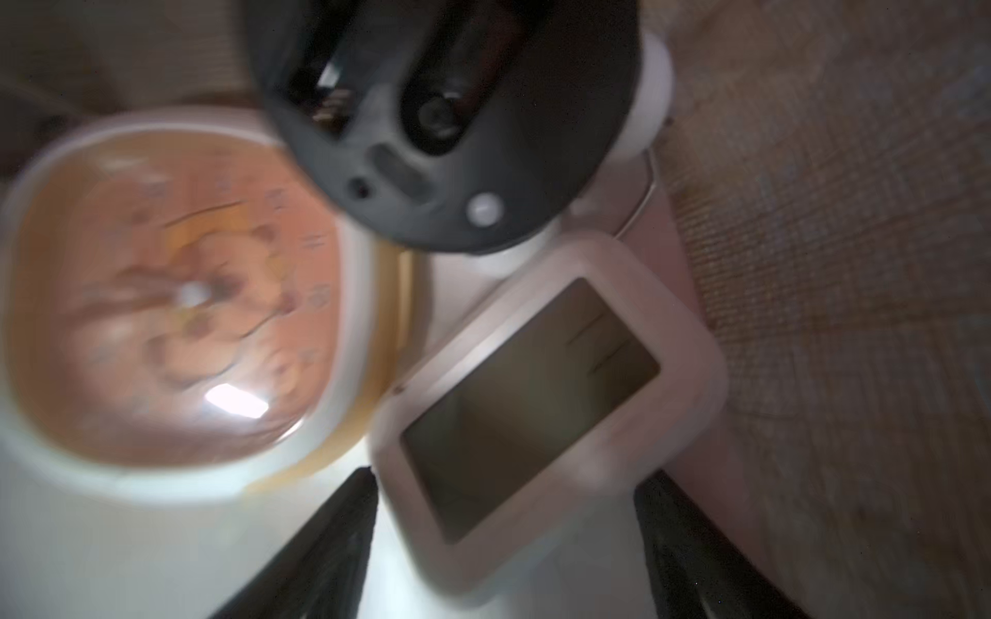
In the camera image, if the gripper moves a little to the left, is it moving away from or toward the orange-faced clock at <166, 300>?

toward

If this photo were printed on clear film and viewed from the back, would the orange-faced clock at <166, 300> be on the left or right of the black-backed clock at <445, 122>?

right

Which of the orange-faced clock at <166, 300> or the black-backed clock at <445, 122> would a wiper moving downward from the image's top border reach sooner?

the black-backed clock

